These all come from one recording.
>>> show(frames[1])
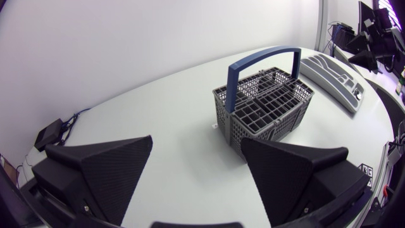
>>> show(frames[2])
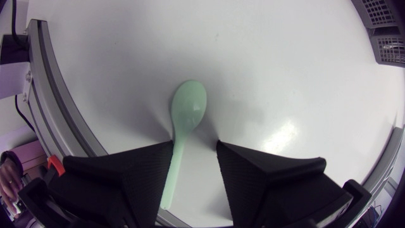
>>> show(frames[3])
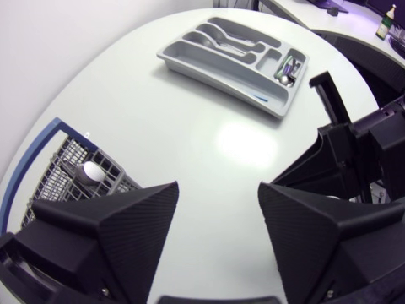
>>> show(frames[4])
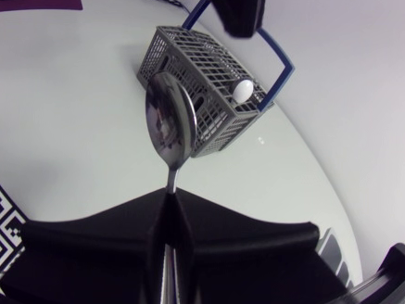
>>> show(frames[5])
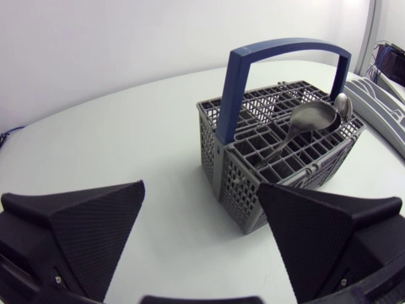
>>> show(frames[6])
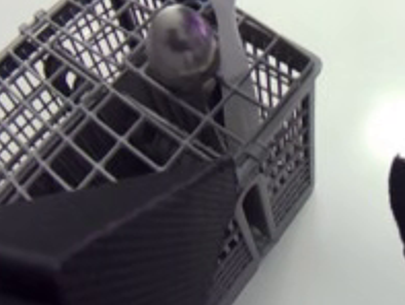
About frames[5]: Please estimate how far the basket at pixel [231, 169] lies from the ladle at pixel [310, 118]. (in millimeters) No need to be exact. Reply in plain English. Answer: Best guess: 103 mm.
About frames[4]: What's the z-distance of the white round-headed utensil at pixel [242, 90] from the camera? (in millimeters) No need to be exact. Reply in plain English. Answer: That's 286 mm.
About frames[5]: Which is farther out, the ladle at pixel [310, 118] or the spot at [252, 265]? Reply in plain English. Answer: The spot at [252, 265] is further away.
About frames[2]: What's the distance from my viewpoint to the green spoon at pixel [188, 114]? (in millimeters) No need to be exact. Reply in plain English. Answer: I'd say 105 mm.
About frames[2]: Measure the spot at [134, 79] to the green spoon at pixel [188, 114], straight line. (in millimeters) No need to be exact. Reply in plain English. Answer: I get 53 mm.
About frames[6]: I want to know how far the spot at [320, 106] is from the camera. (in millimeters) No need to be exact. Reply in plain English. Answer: Looks like 318 mm.
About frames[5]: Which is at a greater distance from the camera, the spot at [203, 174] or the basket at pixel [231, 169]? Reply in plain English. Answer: I think the spot at [203, 174].
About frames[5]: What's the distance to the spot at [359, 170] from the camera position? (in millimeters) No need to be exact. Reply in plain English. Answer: The spot at [359, 170] sits about 296 mm away.
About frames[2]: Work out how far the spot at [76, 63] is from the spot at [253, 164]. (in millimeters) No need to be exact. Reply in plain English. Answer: About 179 mm, straight-line.
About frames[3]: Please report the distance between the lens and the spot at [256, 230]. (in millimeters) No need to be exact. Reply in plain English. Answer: Somewhere near 311 mm.
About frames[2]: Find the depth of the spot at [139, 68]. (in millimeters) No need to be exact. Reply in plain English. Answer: Looks like 105 mm.
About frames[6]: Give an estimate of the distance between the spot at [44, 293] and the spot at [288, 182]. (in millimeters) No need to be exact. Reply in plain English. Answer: It's about 202 mm.
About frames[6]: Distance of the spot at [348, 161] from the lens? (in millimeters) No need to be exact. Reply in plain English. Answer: Somewhere near 292 mm.
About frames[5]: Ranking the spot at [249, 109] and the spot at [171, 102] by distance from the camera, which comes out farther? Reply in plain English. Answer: The spot at [171, 102] sits farther back.
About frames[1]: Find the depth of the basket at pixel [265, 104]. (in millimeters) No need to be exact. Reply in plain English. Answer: 258 mm.
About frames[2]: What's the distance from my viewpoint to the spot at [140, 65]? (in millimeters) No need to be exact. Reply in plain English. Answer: Close to 105 mm.
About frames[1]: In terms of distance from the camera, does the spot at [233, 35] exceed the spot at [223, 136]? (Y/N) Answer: Y.
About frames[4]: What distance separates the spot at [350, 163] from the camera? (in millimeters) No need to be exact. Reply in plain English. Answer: About 595 mm from the camera.
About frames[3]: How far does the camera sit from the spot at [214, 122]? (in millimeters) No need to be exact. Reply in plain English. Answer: 410 mm.
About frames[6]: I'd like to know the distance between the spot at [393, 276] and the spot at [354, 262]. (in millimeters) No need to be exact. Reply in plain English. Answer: The distance is about 25 mm.
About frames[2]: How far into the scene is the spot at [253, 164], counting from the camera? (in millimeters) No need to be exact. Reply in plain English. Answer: The depth is 62 mm.
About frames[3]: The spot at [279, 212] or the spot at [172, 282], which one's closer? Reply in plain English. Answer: the spot at [279, 212]
